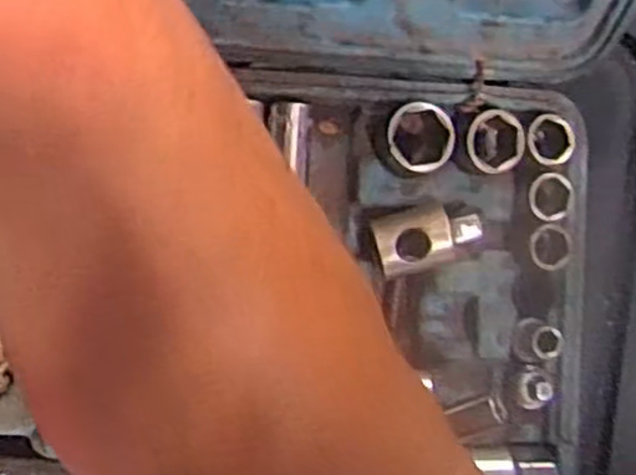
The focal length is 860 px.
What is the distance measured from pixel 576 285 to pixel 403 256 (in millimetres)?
74

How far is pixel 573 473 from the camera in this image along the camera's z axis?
1.109 ft

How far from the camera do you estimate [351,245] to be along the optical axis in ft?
1.065

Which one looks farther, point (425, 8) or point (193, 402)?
point (425, 8)

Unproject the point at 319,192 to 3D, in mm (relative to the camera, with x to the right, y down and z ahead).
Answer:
(0, -17, 327)

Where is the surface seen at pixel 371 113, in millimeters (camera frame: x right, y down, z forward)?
(20, -46, 319)

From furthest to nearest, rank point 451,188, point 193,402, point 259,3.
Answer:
point 451,188, point 259,3, point 193,402

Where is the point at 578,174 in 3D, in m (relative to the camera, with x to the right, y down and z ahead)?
(0.101, -0.024, 0.340)

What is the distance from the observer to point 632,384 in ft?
1.172

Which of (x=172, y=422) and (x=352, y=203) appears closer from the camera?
(x=172, y=422)

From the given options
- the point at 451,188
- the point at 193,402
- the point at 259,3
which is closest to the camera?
the point at 193,402

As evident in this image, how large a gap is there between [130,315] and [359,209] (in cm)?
17.4

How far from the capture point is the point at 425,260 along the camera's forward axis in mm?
314

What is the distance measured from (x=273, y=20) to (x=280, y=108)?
3.1 cm

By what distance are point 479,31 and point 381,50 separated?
0.037 m

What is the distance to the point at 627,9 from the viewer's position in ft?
1.033

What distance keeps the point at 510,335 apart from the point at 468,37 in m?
0.114

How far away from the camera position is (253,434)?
0.185m

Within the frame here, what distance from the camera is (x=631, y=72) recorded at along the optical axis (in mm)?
357

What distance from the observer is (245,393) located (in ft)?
0.587

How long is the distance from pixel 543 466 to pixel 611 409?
44mm

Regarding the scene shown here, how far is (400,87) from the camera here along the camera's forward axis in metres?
0.319
